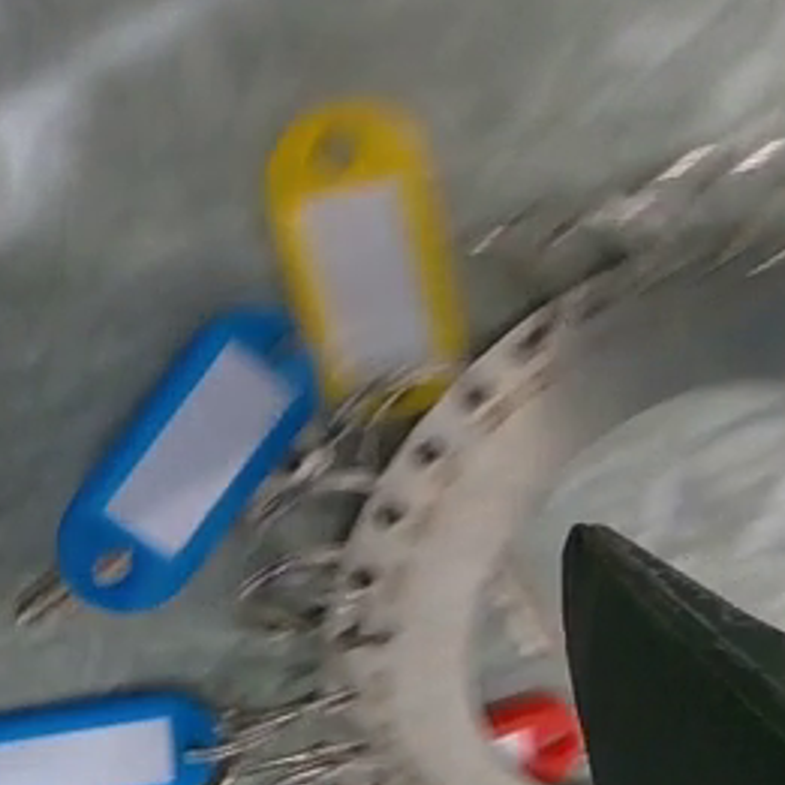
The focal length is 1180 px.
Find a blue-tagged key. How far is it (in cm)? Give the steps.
Position in the image: (218, 422)
Edges: (82, 601), (292, 326)
Size in the image = √((292 − 82)² + (601 − 326)²) = 346 px
Physical size ≈ 5.2 cm
Depth = focal length × physical size / size in the image = 1180 × 5.2 / 346 = 17.7 cm
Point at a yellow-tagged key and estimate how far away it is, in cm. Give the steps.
Position in the image: (356, 218)
Edges: (285, 275), (447, 243)
Size in the image = √((447 − 285)² + (275 − 243)²) = 165 px
Physical size ≈ 2.5 cm
Depth = focal length × physical size / size in the image = 1180 × 2.5 / 165 = 17.9 cm
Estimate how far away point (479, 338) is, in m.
0.186
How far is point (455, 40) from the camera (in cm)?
16.7
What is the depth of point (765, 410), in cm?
20.9
